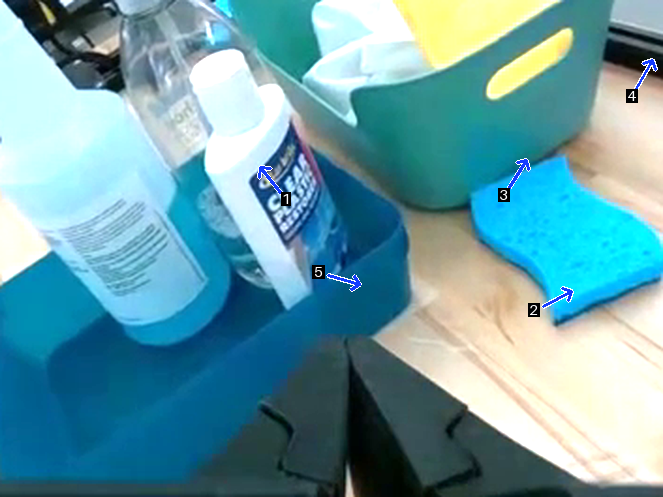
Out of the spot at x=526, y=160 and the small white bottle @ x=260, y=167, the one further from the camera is the spot at x=526, y=160.
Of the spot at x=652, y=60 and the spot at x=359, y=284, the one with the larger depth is the spot at x=652, y=60.
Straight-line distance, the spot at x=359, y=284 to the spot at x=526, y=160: 152 mm.
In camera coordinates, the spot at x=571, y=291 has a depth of 332 mm.
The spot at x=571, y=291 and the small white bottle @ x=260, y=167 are 178 mm apart.
